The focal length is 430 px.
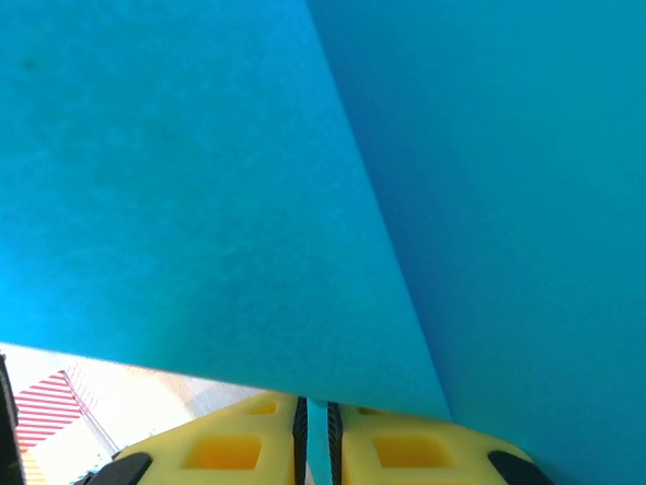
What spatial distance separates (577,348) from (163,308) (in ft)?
0.17

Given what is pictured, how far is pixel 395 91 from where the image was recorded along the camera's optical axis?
48 millimetres

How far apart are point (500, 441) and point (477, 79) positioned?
0.05 meters

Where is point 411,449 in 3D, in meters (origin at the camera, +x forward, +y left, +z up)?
(0.071, -0.015, -0.034)

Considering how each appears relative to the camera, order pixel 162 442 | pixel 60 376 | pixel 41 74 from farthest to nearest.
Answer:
pixel 60 376, pixel 162 442, pixel 41 74

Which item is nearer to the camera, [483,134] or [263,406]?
[483,134]

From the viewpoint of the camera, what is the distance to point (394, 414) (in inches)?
2.91

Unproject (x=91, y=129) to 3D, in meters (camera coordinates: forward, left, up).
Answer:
(0.045, 0.025, 0.012)

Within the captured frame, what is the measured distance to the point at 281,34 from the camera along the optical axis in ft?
0.15

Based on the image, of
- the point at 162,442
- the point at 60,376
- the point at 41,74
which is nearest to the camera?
the point at 41,74

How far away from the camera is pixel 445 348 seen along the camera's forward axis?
2.48 inches

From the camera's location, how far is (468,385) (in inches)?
2.53

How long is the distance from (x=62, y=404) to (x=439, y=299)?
0.72 m

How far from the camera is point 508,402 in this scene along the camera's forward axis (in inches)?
2.42

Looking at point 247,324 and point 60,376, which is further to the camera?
point 60,376

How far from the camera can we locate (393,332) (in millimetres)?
63

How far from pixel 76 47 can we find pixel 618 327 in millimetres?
64

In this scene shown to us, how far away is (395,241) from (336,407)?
0.04 m

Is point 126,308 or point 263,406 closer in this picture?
point 126,308

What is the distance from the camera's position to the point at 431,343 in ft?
0.21

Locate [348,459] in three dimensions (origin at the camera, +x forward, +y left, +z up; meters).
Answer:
(0.062, -0.004, -0.031)

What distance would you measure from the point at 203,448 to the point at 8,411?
0.240 ft

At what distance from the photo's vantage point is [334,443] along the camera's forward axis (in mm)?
74
